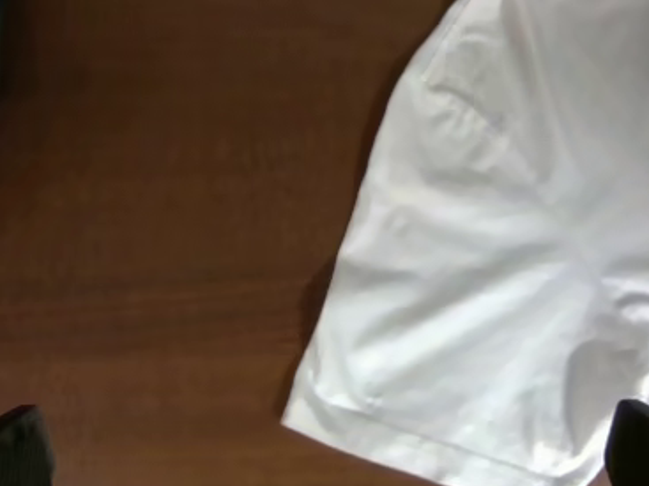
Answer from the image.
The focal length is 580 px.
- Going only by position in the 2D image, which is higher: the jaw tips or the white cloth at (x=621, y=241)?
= the white cloth at (x=621, y=241)
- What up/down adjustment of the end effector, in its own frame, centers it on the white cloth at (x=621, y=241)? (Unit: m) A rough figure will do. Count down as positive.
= 0.08
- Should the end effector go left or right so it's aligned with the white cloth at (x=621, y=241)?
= right
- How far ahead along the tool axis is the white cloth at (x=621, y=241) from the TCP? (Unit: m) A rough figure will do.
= 0.22
